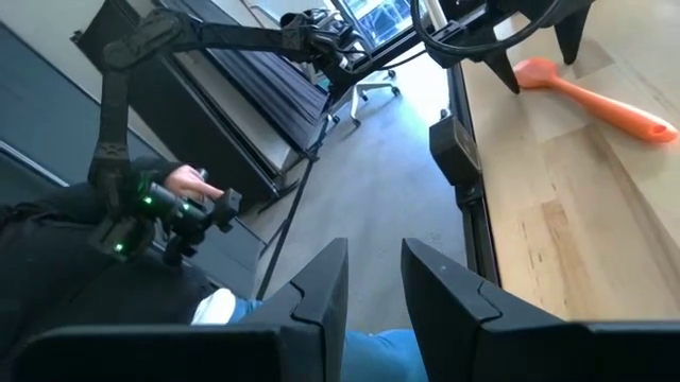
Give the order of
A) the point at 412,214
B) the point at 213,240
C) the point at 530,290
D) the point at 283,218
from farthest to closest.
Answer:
1. the point at 283,218
2. the point at 213,240
3. the point at 412,214
4. the point at 530,290

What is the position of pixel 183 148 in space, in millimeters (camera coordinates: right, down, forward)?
(-1257, -331, 2630)

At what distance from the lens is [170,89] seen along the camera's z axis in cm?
241.1

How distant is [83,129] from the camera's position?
1.58 meters

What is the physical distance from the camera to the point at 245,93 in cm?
270.2

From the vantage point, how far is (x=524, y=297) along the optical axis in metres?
0.22

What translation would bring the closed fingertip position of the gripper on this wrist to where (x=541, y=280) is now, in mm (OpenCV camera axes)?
(114, 39, 108)

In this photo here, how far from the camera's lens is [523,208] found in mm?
263

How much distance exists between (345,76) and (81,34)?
264.2cm

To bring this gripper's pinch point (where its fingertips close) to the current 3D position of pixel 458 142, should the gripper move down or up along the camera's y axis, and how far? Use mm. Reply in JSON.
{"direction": "up", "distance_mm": 59}

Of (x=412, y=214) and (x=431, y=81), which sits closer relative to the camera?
(x=412, y=214)

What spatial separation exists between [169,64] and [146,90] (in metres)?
0.26

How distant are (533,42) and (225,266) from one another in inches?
75.62

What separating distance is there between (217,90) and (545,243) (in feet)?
9.13

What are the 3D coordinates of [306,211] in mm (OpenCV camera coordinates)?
(-266, 140, 2311)

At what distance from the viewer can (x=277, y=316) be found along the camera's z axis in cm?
5.9

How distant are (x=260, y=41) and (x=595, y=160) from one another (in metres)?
0.61

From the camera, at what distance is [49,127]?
4.720 feet

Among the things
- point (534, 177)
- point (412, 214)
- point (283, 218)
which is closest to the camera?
point (534, 177)

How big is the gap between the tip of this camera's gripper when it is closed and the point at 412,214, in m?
1.53

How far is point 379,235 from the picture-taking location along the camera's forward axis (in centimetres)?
165.5

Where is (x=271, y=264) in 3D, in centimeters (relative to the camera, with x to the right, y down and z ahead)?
(-46.3, 45.9, 212.3)

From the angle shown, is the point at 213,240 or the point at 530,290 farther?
the point at 213,240

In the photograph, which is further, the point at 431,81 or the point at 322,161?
the point at 322,161

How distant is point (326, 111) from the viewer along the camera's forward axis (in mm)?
3366

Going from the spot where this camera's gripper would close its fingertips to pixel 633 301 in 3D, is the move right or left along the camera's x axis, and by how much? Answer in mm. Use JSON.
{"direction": "right", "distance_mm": 143}
